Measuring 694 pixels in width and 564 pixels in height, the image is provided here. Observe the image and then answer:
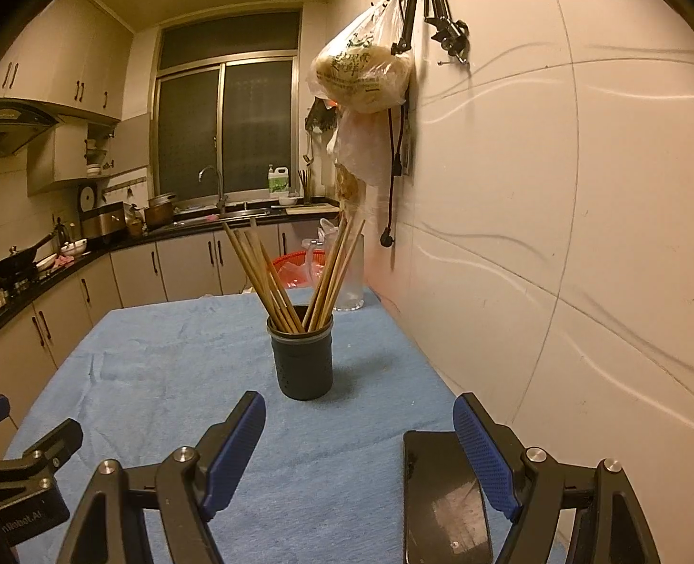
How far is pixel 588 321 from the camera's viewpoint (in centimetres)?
23.8

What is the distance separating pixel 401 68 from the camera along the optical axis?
0.537 m

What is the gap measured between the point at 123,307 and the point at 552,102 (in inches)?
81.76

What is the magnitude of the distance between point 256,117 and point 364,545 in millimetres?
2323

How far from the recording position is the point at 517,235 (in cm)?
35.1

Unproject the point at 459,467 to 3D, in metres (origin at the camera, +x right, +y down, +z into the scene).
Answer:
(0.112, 0.180, 0.231)

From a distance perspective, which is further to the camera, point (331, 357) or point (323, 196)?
point (323, 196)

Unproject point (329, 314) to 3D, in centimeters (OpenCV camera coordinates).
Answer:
(-2.1, 3.9, 35.2)

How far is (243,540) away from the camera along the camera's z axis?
16.4 centimetres

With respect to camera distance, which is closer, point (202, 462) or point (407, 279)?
point (202, 462)

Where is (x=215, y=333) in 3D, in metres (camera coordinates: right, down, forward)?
(-0.246, 0.090, 0.503)

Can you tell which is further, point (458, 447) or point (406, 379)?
point (406, 379)

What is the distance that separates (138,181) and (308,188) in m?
1.307

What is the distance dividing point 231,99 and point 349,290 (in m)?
2.010

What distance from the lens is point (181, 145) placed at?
5.803 ft

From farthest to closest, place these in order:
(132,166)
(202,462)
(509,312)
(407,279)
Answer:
1. (132,166)
2. (407,279)
3. (509,312)
4. (202,462)

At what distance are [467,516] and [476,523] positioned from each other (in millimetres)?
12

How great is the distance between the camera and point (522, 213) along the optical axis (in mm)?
336

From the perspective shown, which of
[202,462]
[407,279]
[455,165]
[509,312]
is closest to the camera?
[202,462]

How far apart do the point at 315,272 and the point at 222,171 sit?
1485 millimetres

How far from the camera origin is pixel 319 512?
0.199 metres

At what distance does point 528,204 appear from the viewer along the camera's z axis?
32.2 cm

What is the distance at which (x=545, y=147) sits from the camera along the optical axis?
0.272m
